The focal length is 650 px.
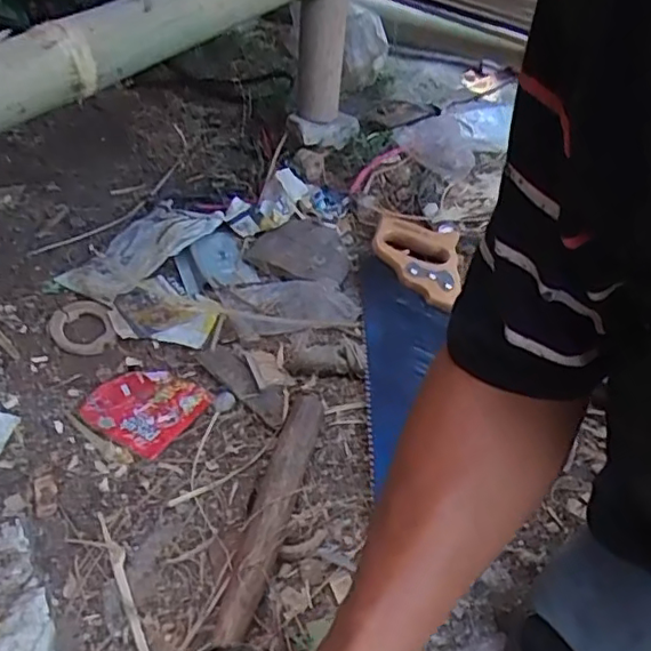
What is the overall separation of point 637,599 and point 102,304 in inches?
23.65

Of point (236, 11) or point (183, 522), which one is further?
point (236, 11)

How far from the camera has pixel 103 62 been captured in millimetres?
575

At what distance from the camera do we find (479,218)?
97.1 centimetres

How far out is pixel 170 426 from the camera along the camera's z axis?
66.2cm

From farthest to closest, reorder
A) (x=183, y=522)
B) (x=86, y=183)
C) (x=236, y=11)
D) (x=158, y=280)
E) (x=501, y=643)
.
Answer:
1. (x=86, y=183)
2. (x=158, y=280)
3. (x=236, y=11)
4. (x=183, y=522)
5. (x=501, y=643)

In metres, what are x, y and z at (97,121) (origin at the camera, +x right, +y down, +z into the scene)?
(-0.362, -0.324, 1.036)

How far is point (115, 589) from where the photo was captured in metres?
0.519

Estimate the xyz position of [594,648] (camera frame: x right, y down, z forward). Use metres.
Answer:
(0.182, 0.218, 0.440)

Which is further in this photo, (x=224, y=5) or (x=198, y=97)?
(x=198, y=97)

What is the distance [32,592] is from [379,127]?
891mm

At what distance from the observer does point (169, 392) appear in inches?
27.34

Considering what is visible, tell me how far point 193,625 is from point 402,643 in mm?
234

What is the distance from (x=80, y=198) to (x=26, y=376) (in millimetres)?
329

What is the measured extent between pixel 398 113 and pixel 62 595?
0.954m

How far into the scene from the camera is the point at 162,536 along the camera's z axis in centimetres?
56.0

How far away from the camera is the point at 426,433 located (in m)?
0.350

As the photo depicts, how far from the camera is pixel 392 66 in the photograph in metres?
1.323

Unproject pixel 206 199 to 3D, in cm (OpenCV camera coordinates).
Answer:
(-17.0, -18.0, 92.7)

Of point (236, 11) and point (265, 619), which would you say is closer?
point (265, 619)

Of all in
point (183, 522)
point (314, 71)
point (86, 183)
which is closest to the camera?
point (183, 522)

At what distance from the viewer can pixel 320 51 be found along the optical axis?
103.0 centimetres

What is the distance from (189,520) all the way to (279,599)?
0.356ft
